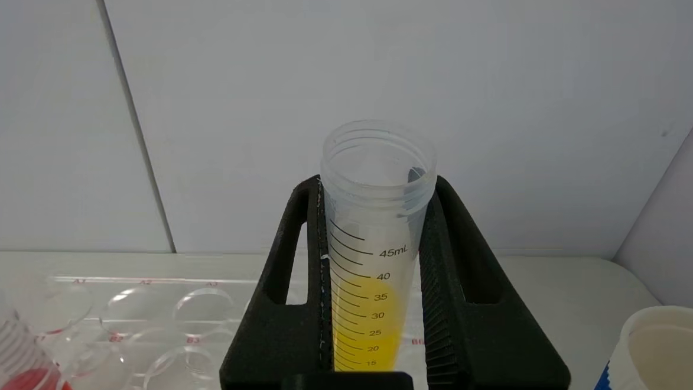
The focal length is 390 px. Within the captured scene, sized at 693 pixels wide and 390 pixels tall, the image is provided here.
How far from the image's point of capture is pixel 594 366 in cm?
26.2

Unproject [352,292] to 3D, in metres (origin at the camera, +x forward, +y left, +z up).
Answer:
(0.125, -0.002, -0.032)

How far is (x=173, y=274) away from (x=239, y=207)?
0.081 metres

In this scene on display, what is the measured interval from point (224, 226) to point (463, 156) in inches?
7.86

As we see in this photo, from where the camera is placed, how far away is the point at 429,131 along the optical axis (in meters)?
0.277

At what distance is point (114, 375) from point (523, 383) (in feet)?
0.755

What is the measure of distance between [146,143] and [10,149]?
10.1 cm

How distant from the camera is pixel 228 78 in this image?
0.250m

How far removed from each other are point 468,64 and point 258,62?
13.5cm

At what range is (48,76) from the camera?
245 millimetres

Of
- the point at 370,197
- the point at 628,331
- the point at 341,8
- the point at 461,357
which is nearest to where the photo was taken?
the point at 461,357

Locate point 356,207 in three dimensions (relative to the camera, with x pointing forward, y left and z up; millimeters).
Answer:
(107, -3, -3)

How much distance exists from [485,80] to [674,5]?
11.5 cm

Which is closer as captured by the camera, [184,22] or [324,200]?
[324,200]

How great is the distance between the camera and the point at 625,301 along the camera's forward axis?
12.30 inches

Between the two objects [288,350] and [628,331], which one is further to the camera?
[628,331]

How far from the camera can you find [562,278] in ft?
1.087

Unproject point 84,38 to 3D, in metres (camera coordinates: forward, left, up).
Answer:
(0.233, 0.161, 0.096)

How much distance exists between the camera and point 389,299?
128 mm

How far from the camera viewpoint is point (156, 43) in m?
0.236

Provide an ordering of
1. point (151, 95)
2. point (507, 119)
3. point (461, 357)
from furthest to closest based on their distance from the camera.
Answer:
point (507, 119) → point (151, 95) → point (461, 357)

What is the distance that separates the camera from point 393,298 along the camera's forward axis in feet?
0.420

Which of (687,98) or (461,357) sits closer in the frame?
(461,357)
